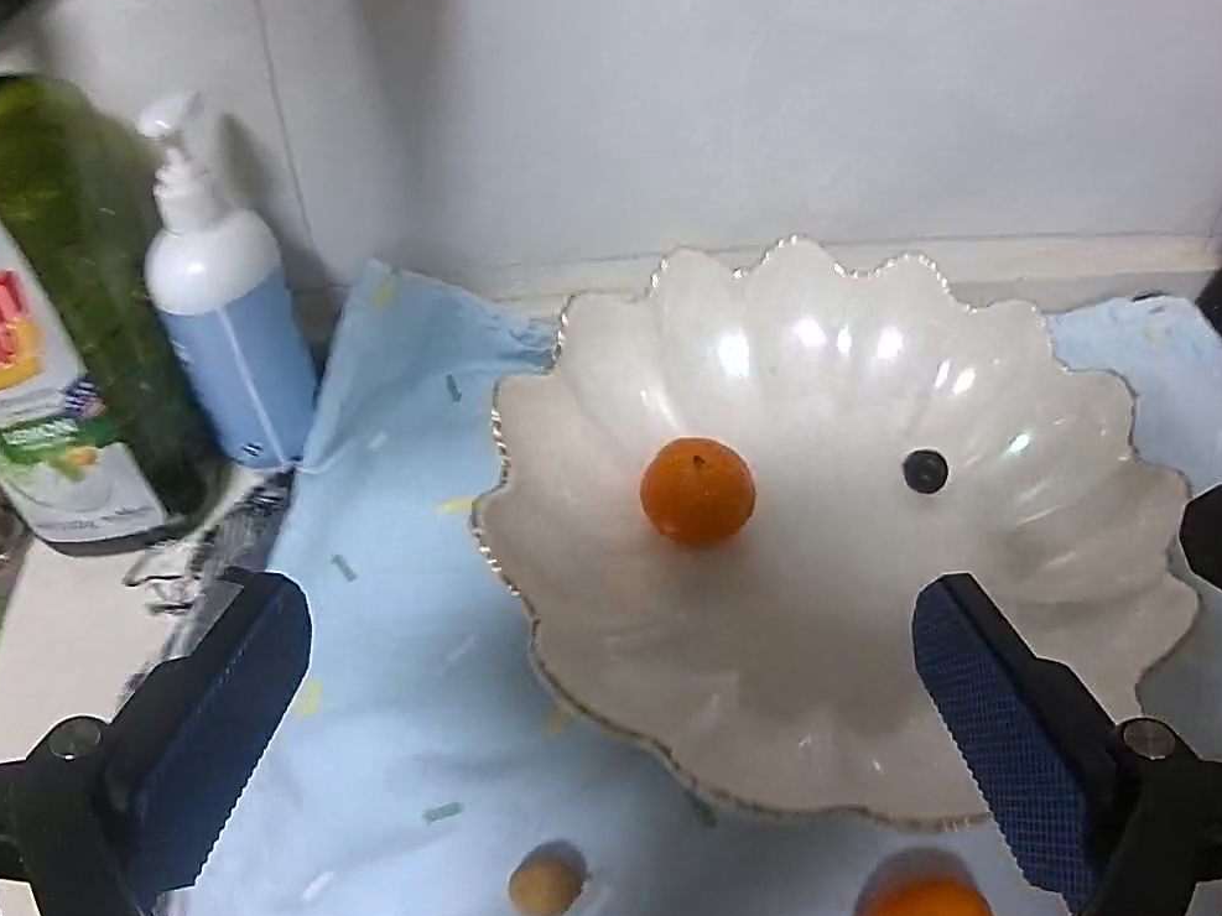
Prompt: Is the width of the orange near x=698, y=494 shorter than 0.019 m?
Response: no

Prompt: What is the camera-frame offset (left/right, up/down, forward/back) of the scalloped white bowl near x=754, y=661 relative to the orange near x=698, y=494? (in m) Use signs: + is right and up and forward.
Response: (0.020, -0.062, -0.025)

